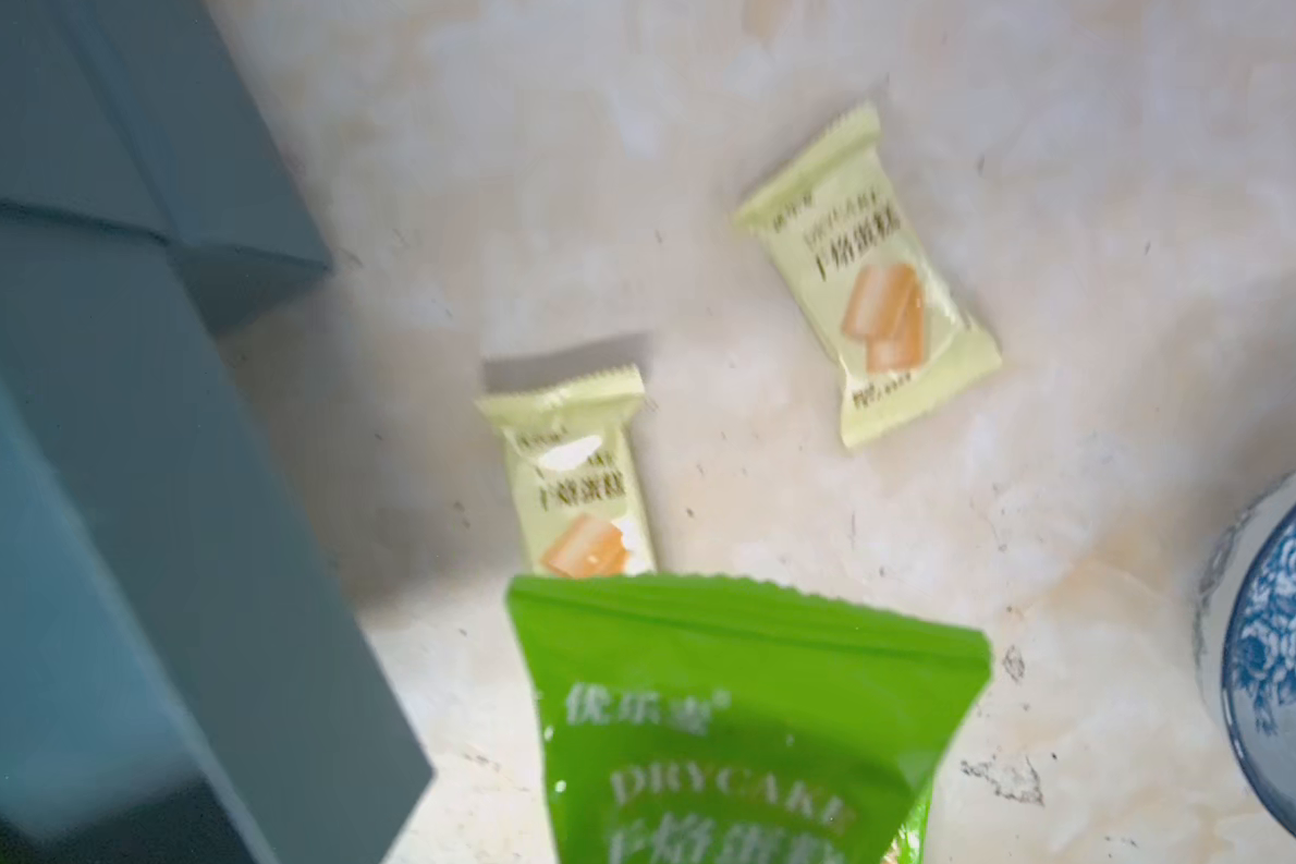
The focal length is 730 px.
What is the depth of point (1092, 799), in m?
0.254
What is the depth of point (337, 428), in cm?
25.7
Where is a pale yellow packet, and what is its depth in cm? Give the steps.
Position in the image: (908, 344)
Edge pixels: (797, 156), (928, 411)
Size in pixels = √((928 - 797)² + (411 - 156)²) = 287 px
Actual size ≈ 8.5 cm
Distance from the camera = focal length × actual size / size in pixels = 730 × 8.5 / 287 = 21.6 cm
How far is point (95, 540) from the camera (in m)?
0.125
